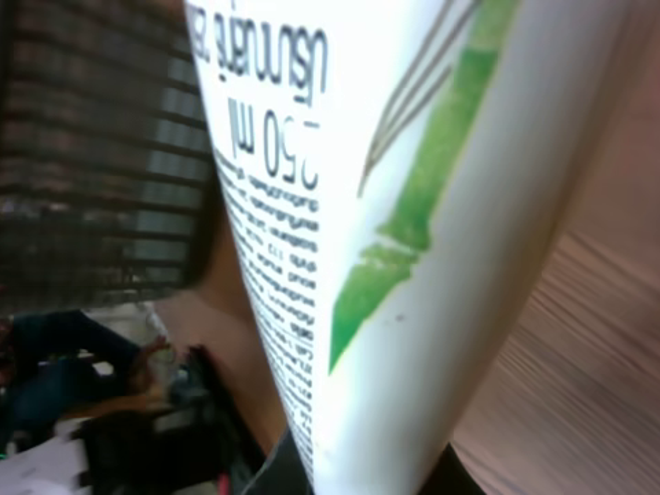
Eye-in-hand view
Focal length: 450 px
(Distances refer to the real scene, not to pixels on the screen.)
- What's the spatial distance between point (197, 103) and point (624, 399)?
- Straight line: 515 mm.
- distance point (619, 407) and point (237, 285)
- It's about 421 mm.
- Tell me the distance from the viewpoint to point (238, 381).
- Close to 537 mm.
- Point (630, 271) is how far from point (560, 428)?
- About 104 mm apart.
- Point (560, 428) — depth?
- That's 262 mm.
